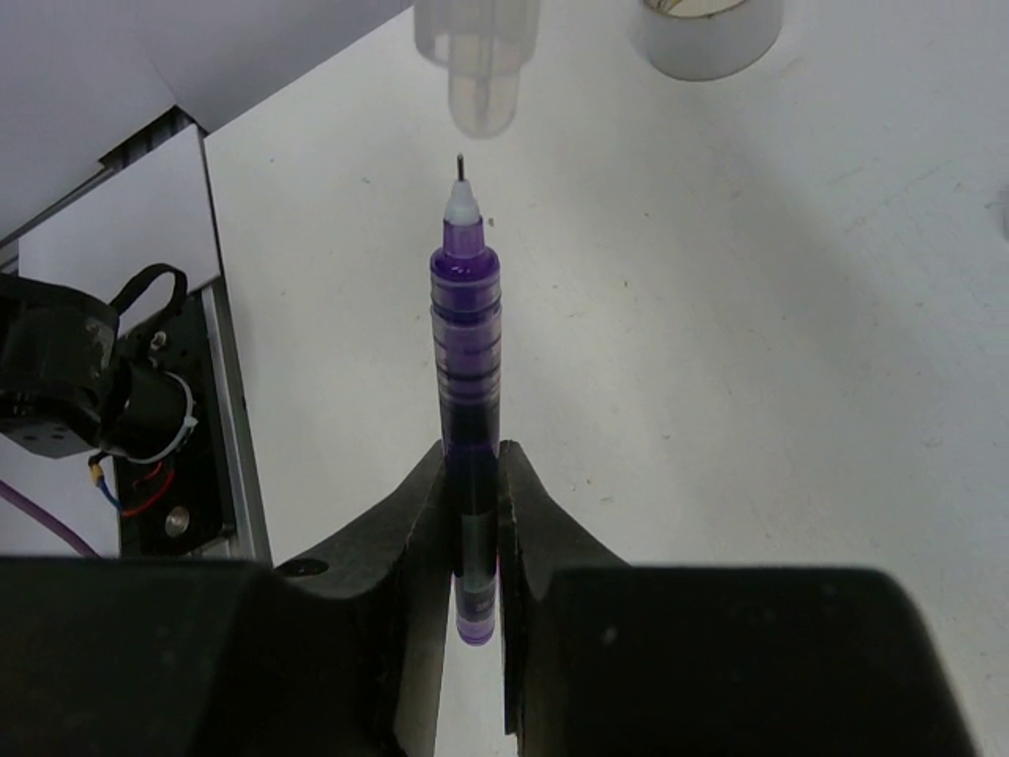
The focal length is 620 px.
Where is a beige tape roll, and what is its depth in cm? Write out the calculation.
Pixel: (699, 40)
Edge pixels: (644, 40), (774, 40)
Apparent span = 774 − 644 = 130 px
True span ≈ 7.9 cm
Distance = focal length × true span ÷ apparent span = 620 × 7.9 ÷ 130 = 37.7 cm
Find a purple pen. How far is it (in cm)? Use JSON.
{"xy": [464, 267], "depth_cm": 8.3}
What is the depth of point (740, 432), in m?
0.309
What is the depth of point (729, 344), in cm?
32.6
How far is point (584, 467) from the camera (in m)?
0.331
